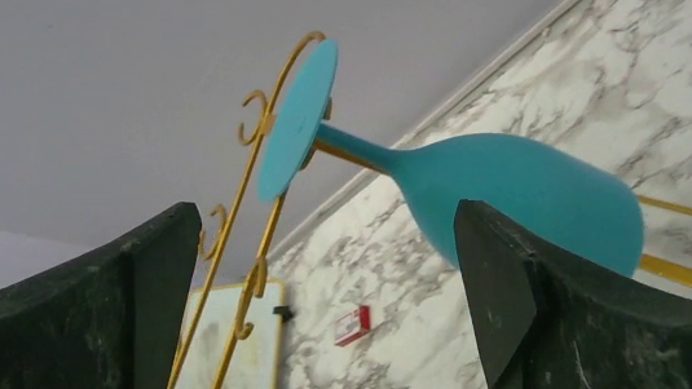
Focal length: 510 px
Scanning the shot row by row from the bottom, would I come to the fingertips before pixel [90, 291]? No.
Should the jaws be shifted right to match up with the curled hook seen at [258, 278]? no
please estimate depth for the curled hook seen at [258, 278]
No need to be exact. It's about 22 centimetres away.
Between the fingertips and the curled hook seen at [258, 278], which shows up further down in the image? The curled hook seen at [258, 278] is further down in the image.
